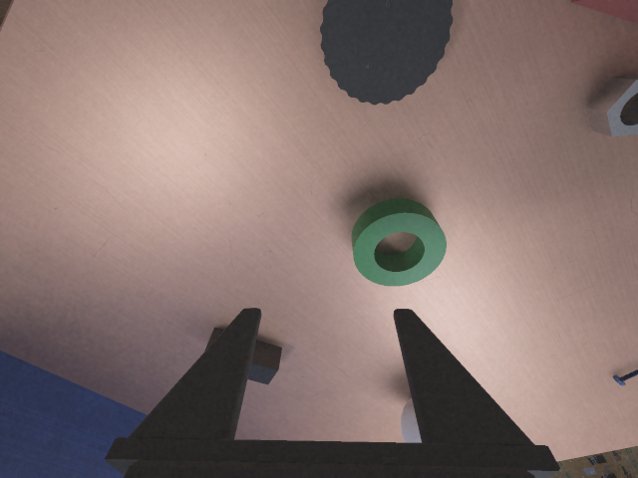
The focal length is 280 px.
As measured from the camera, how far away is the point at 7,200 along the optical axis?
0.623ft

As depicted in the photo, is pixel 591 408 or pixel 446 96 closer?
pixel 446 96

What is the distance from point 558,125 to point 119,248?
0.965ft

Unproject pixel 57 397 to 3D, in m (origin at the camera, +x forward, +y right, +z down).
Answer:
(0.392, -0.365, 0.222)

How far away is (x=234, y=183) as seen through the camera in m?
0.178

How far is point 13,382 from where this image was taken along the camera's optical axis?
367 mm

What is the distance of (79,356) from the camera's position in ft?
0.954

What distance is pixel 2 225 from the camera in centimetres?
20.1

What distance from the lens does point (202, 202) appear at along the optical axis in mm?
186

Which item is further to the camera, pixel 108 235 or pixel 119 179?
pixel 108 235

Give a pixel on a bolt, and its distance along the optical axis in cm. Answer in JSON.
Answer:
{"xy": [625, 377], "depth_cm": 27.3}

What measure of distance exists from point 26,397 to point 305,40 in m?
0.539

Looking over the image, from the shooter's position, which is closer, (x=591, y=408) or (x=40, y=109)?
(x=40, y=109)

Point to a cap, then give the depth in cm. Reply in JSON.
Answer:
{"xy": [384, 45], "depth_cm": 12.1}

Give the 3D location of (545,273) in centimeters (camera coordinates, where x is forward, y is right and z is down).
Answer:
(21.1, 17.0, 2.6)

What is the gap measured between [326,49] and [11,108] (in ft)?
0.585

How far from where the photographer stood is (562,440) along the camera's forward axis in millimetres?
366

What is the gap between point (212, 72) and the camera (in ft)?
0.472

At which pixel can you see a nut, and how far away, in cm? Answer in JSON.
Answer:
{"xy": [611, 107], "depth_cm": 13.5}
